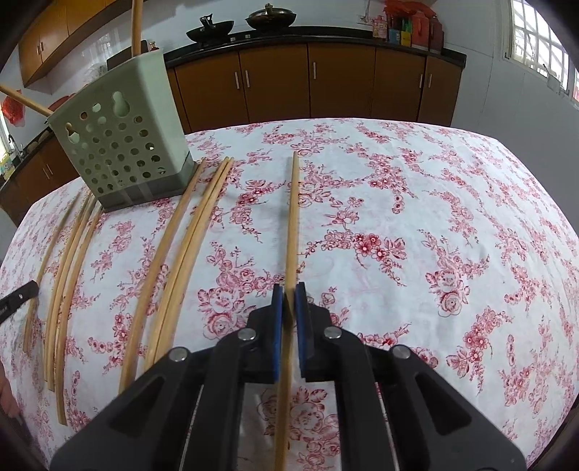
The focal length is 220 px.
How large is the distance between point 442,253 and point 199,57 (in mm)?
1371

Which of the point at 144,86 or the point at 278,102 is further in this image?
the point at 278,102

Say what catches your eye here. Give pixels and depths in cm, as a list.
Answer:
- sage-green perforated plastic utensil holder [122,144]: 14.7 cm
- red-and-white floral tablecloth [434,225]: 15.9 cm

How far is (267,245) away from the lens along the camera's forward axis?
0.157m

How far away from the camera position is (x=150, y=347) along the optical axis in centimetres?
10.7

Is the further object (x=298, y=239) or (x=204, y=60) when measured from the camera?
(x=204, y=60)

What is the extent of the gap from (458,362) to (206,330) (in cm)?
15.7

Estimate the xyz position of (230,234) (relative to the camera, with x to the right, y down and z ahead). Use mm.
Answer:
(-44, -2, 166)

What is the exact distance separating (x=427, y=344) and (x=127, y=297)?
0.683ft

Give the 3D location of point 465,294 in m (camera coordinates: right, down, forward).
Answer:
(0.126, 0.041, 0.117)

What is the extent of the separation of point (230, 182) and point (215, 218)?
0.162ft

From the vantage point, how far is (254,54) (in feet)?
2.957

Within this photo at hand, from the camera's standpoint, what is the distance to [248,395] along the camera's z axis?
0.311ft

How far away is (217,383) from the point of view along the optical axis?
52mm

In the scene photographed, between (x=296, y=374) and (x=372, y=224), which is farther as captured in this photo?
(x=372, y=224)

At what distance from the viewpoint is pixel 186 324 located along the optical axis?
0.121m

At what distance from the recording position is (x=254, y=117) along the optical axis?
121.4 centimetres

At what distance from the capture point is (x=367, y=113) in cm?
124.1
